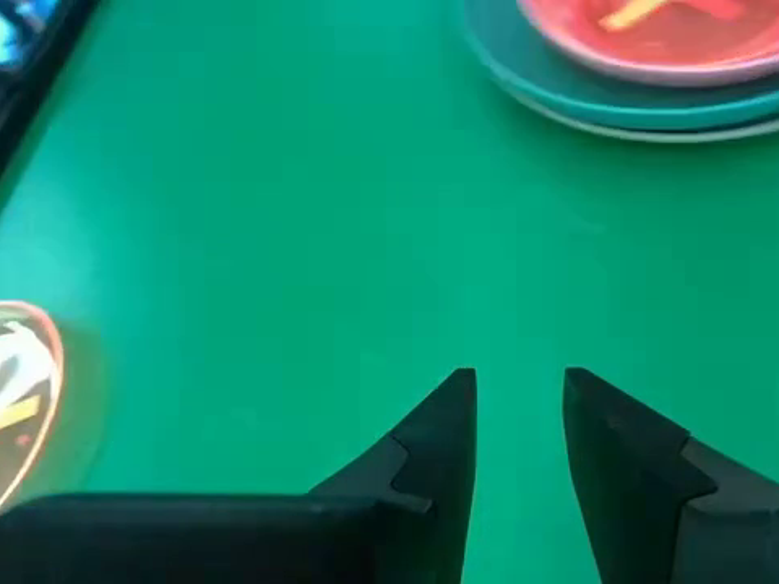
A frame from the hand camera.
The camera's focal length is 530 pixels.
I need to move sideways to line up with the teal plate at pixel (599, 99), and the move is 0.06 m right.
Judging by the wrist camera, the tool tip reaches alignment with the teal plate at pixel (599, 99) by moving up.
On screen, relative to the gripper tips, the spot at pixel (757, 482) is lower.
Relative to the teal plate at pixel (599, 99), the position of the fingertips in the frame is lower.
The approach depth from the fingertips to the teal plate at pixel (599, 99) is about 0.19 m.
